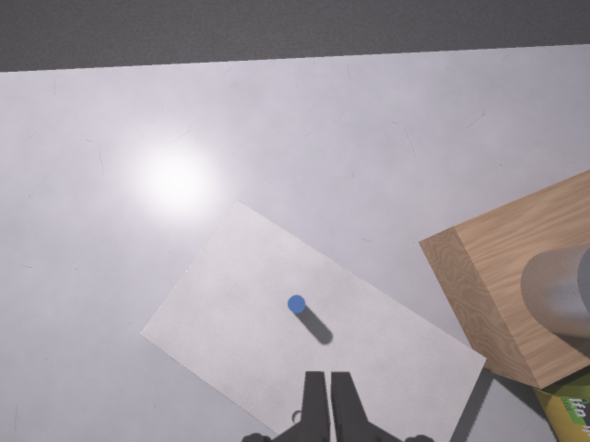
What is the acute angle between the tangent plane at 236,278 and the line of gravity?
~90 deg
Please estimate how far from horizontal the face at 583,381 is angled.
~89 deg
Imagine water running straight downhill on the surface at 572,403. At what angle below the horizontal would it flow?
~66 deg
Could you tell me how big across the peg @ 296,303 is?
~1 centimeter
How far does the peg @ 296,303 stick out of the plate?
~3 centimeters
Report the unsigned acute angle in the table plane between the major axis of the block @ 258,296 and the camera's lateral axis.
~33 deg
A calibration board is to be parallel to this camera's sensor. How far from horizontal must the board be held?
~14 deg
